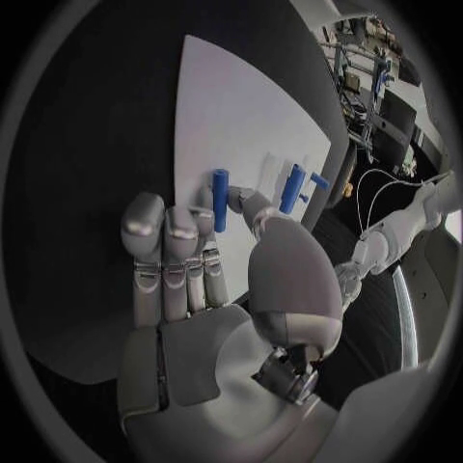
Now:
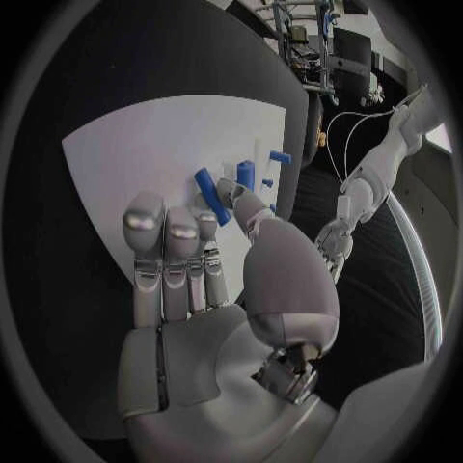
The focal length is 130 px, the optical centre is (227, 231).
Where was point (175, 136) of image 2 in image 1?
[260, 108]
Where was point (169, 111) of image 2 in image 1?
[262, 87]
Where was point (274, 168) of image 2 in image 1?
[310, 188]
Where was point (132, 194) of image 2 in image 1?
[215, 127]
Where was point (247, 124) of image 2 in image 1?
[304, 137]
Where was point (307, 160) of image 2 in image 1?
[331, 203]
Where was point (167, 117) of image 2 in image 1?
[260, 90]
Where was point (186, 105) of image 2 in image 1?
[273, 92]
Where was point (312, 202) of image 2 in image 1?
[325, 245]
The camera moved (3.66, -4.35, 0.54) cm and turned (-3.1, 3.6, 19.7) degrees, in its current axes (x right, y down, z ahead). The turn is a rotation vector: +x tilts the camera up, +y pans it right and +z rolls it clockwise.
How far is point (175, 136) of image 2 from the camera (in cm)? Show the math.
Same point in image 1: (260, 108)
Lens distortion: too large to triangulate
Depth by eye ≈ 9.8 cm
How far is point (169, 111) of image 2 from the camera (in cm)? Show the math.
Same point in image 1: (262, 87)
Lens distortion: too large to triangulate
Depth by eye ≈ 8.5 cm
